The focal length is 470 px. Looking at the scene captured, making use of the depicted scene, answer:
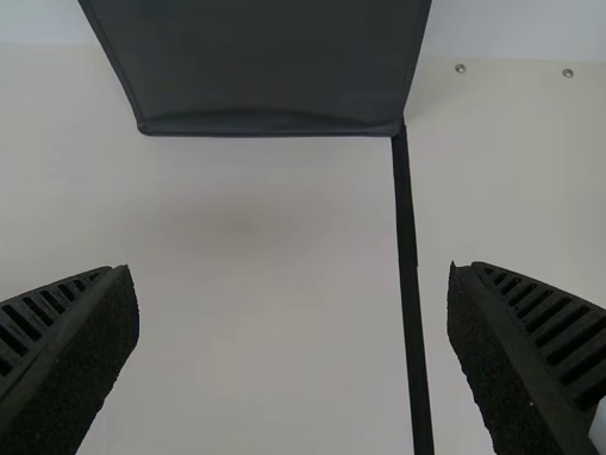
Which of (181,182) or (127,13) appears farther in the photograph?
(181,182)

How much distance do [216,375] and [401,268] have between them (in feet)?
0.669

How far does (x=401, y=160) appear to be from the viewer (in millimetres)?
525

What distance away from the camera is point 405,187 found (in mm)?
507

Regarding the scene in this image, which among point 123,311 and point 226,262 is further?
point 226,262

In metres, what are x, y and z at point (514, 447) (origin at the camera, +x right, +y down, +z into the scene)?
(0.036, 0.037, 0.076)

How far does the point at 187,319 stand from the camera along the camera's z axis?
1.442 ft

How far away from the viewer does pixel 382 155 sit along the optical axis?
527mm

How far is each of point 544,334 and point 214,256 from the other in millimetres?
409

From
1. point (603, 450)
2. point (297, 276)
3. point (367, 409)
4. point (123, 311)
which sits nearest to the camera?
point (603, 450)

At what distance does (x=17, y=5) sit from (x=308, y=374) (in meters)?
0.530

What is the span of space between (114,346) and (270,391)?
327 millimetres

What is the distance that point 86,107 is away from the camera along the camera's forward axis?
1.835 feet

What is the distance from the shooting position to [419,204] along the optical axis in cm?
49.7

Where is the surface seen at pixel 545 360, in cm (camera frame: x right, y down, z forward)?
(4.2, 2.3, 7.7)

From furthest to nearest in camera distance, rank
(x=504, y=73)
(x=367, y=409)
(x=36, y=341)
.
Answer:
1. (x=504, y=73)
2. (x=367, y=409)
3. (x=36, y=341)

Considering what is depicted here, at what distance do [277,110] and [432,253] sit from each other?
220 millimetres

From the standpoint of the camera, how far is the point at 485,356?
3.54 inches

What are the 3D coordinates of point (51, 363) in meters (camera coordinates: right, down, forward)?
(-0.042, 0.023, 0.079)

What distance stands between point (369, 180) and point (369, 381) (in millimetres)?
214

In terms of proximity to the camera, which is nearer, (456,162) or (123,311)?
(123,311)

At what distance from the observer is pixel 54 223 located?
48.8cm

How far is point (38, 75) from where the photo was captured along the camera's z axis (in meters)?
0.583
